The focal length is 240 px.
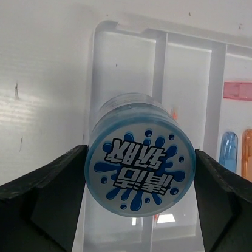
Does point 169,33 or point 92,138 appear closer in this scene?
point 92,138

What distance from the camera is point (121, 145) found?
12.7cm

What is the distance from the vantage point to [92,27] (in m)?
0.270

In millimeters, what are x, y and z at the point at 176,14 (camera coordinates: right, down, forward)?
(63, -140, 293)

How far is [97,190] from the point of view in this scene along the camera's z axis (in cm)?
13.5

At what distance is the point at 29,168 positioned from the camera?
266 mm

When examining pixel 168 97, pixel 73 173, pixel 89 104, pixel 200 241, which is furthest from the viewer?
pixel 200 241

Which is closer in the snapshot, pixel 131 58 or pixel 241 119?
pixel 131 58

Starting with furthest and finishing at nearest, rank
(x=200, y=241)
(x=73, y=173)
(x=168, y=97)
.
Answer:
(x=200, y=241) → (x=168, y=97) → (x=73, y=173)

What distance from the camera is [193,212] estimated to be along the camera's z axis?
322mm

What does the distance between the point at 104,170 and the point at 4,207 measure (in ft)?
0.220

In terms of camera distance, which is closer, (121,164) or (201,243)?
(121,164)

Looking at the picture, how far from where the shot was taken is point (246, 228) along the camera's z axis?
0.201ft

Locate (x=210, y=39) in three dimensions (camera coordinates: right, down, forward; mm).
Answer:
(109, -112, 296)

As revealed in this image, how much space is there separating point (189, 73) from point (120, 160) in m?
0.210

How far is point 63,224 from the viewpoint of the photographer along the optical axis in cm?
10.9

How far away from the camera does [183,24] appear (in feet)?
0.976

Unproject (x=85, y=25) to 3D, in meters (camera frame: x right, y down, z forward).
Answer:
(-0.044, -0.111, 0.268)

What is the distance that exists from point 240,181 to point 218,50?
0.265 m

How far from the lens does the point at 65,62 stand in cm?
26.6

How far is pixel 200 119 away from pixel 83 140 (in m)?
0.153

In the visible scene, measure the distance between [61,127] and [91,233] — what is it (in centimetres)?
13.1

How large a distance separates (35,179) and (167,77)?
9.14 inches
